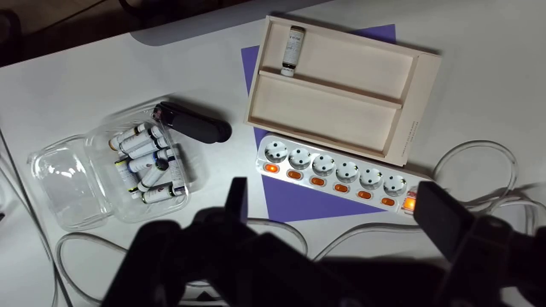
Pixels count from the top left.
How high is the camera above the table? 0.562 m
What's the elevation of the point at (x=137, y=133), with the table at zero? 0.029 m
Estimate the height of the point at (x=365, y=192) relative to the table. 0.041 m
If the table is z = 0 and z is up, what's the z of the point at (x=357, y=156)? 0.021 m
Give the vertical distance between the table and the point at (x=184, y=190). 0.017 m
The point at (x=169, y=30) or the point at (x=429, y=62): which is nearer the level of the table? The point at (x=169, y=30)
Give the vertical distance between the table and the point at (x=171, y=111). 0.039 m
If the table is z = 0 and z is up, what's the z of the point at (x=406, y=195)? 0.042 m
